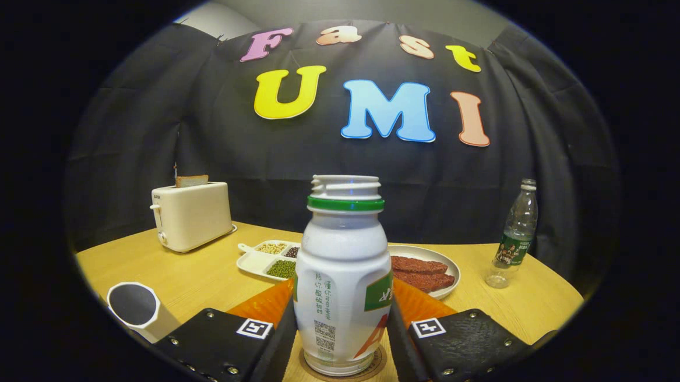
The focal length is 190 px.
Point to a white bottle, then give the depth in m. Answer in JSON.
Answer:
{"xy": [343, 277], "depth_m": 0.076}

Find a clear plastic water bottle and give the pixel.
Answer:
(514,236)

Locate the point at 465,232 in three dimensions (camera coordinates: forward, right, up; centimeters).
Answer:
(61.6, 49.1, -17.9)

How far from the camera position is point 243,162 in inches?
27.49

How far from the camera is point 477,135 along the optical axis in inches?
22.63

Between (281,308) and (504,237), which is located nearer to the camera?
(281,308)

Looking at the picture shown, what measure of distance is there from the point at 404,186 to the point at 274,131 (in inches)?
20.93

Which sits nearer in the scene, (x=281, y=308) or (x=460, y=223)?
(x=281, y=308)

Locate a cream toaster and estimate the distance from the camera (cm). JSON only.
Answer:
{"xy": [192, 215], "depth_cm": 35.9}

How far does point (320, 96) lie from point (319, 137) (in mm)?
190

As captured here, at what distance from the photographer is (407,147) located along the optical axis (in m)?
0.619

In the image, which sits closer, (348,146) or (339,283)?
(339,283)

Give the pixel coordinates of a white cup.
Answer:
(136, 308)

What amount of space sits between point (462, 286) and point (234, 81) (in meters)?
1.181

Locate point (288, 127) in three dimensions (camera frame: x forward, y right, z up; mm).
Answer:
(663, -194, 276)

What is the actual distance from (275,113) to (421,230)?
0.757 m

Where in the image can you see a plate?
[433, 257]

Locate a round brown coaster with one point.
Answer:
[377, 362]

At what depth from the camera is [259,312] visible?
0.254 ft

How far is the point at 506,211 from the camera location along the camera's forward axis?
1.890 ft

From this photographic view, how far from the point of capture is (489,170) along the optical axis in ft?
1.901

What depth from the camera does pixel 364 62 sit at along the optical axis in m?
0.600

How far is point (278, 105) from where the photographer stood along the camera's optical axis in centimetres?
65.8
